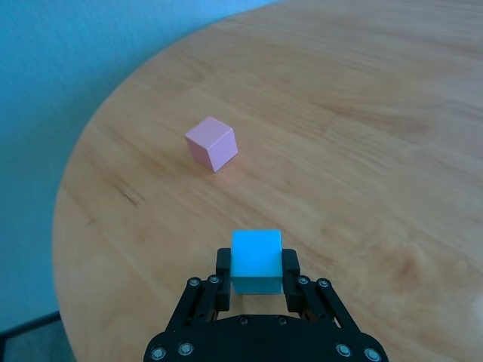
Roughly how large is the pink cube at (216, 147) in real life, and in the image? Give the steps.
Physical size ≈ 4.1 cm
Edge pixels: (197, 125), (228, 160)
Size in pixels = sqrt((228 - 197)^2 + (160 - 125)^2) = 47 px
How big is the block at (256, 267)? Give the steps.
Physical size ≈ 3.9 cm
Edge pixels: (256, 230), (256, 293)
Size in pixels = 293 - 230 = 63 px
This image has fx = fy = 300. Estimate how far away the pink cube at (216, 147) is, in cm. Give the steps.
Distance = focal length * physical size / size in pixels = 300 * 4.1 / 47 = 26.2 cm
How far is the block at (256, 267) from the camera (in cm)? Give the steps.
Distance = focal length * physical size / size in pixels = 300 * 3.9 / 63 = 18.6 cm
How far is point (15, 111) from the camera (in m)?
0.47
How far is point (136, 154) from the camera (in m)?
0.29
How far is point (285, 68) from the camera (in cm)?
35.0
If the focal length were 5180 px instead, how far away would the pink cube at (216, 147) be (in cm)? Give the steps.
Distance = focal length * physical size / size in pixels = 5180 * 4.1 / 47 = 451.9 cm
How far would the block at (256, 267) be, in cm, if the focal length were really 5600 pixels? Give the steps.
Distance = focal length * physical size / size in pixels = 5600 * 3.9 / 63 = 346.7 cm
